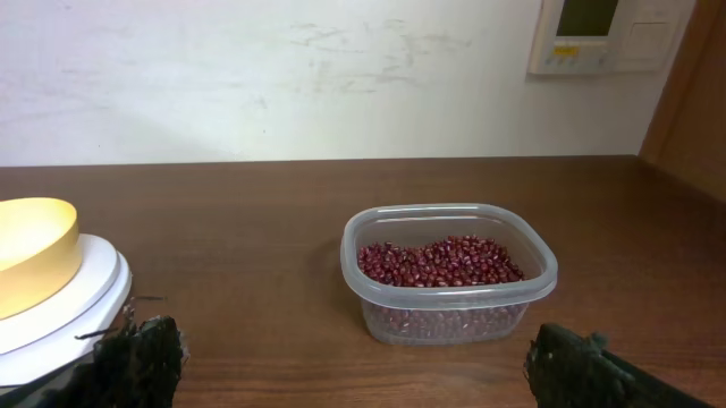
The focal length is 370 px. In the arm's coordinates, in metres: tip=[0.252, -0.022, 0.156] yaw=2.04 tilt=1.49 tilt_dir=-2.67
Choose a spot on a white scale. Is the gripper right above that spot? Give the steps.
White scale: pixel (41, 346)
Where the gripper would land: below the picture
Offset right in the picture ≈ -0.232 m
Offset up in the picture ≈ 0.113 m
Picture right, in the arm's axes = (cos(yaw), sin(yaw)) = (cos(2.04), sin(2.04)) = (-0.452, 0.892)
Picture up, in the arm's axes = (-sin(yaw), cos(yaw)) = (-0.892, -0.452)
Move = offset right * picture right + offset up * picture up = -0.232 * (-0.452, 0.892) + 0.113 * (-0.892, -0.452) = (0.004, -0.258) m
New position = tip + move = (0.252, -0.022) + (0.004, -0.258) = (0.256, -0.280) m
Distance to move = sqrt(0.004^2 + (-0.258)^2) = 0.258 m
Lined up (within 0.02 m)? 0.258 >= 0.02, so no
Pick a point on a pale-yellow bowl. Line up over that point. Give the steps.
Pale-yellow bowl: pixel (39, 220)
Where the gripper would land: below the picture
Offset right in the picture ≈ -0.290 m
Offset up in the picture ≈ 0.211 m
Picture right, in the arm's axes = (cos(yaw), sin(yaw)) = (cos(2.04), sin(2.04)) = (-0.452, 0.892)
Picture up, in the arm's axes = (-sin(yaw), cos(yaw)) = (-0.892, -0.452)
Move = offset right * picture right + offset up * picture up = -0.290 * (-0.452, 0.892) + 0.211 * (-0.892, -0.452) = (-0.057, -0.354) m
New position = tip + move = (0.252, -0.022) + (-0.057, -0.354) = (0.195, -0.376) m
Distance to move = sqrt((-0.057)^2 + (-0.354)^2) = 0.359 m
Lined up before the move (within 0.02 m)? 0.359 >= 0.02, so no
